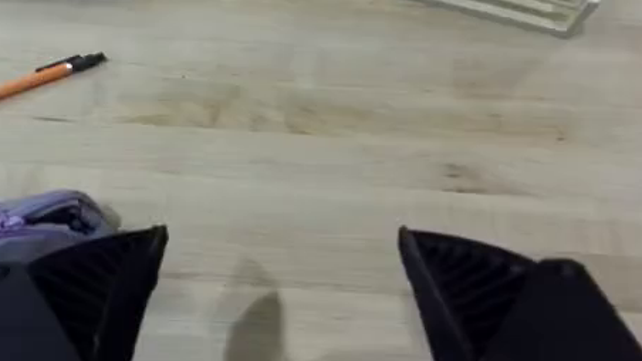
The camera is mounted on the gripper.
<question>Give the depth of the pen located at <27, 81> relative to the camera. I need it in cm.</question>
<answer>46.0 cm from the camera.</answer>
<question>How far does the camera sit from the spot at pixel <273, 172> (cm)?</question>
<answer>It's 45.5 cm away.</answer>
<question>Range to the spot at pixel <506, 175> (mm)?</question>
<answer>It's roughly 469 mm from the lens.</answer>
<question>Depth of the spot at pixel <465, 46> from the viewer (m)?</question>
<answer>It's roughly 0.513 m from the lens.</answer>
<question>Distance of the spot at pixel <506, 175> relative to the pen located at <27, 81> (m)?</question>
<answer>It's about 0.439 m.</answer>
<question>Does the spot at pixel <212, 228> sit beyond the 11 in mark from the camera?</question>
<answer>yes</answer>
